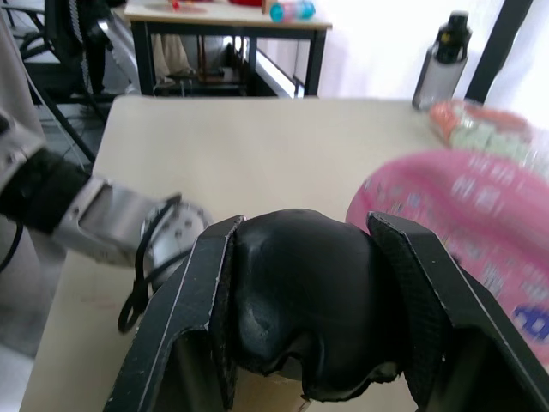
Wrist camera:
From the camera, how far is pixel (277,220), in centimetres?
I'd estimate 8.2 cm.
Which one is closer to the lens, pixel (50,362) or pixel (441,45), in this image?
Pixel (50,362) sits closer.
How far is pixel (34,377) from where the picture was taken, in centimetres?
Somewhere near 23.6 cm.
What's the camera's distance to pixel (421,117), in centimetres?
The camera is 74.5 cm from pixel (421,117).
